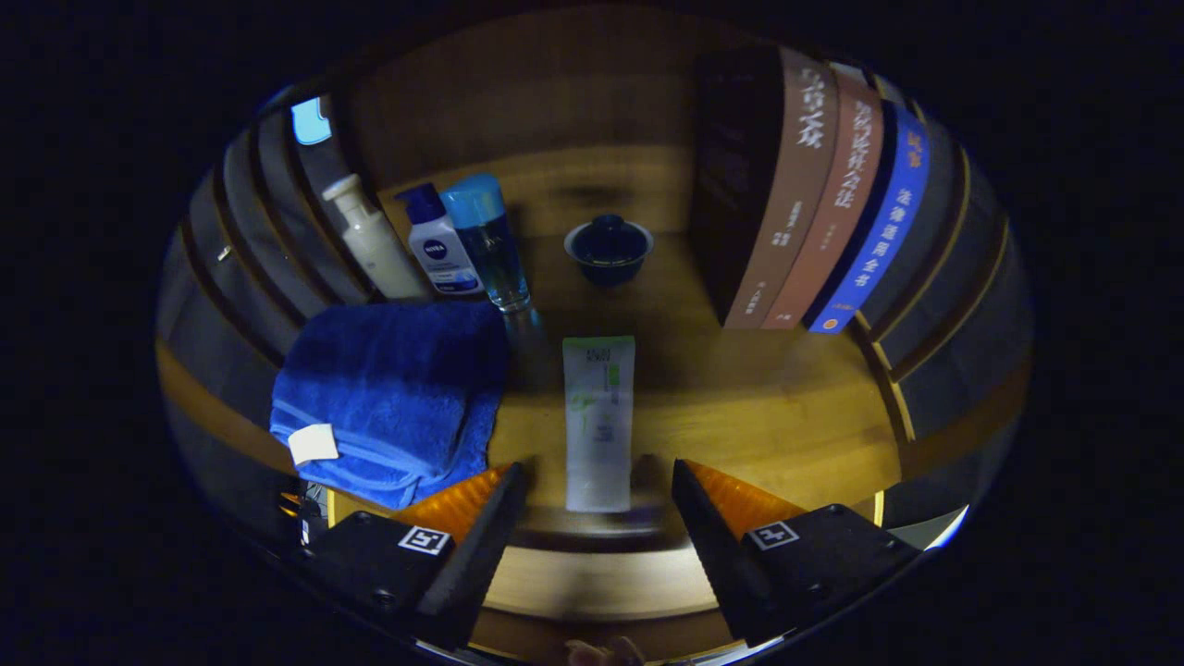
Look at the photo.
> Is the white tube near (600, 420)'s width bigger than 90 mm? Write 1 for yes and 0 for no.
0
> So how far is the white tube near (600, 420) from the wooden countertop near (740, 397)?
Approx. 105 mm.
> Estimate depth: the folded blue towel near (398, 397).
Approx. 152 mm.
